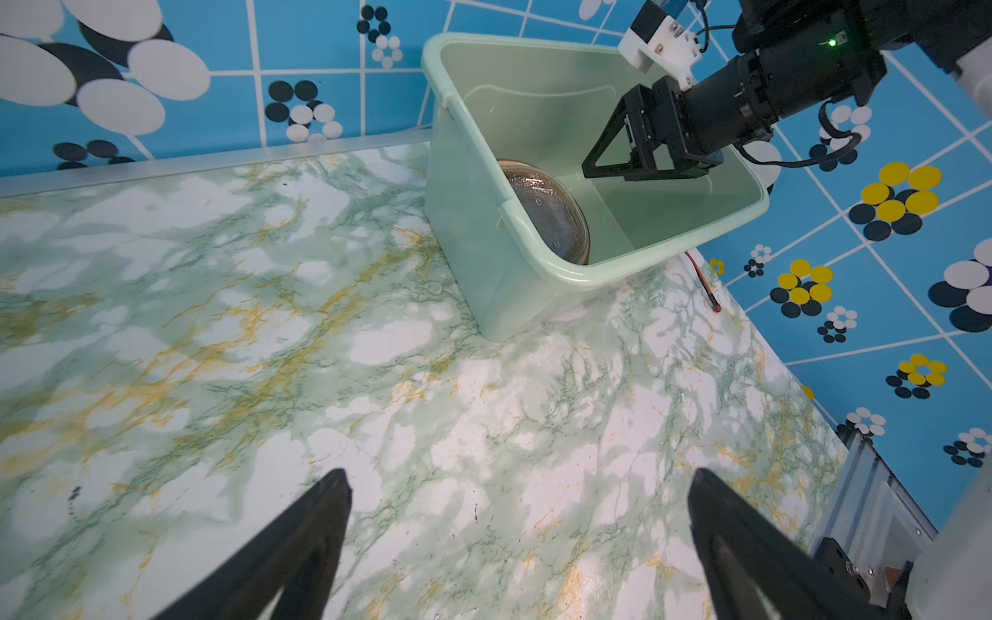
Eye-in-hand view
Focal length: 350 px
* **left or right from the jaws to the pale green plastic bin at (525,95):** right
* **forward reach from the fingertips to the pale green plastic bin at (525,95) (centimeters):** 38.5
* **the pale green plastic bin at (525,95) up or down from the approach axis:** up
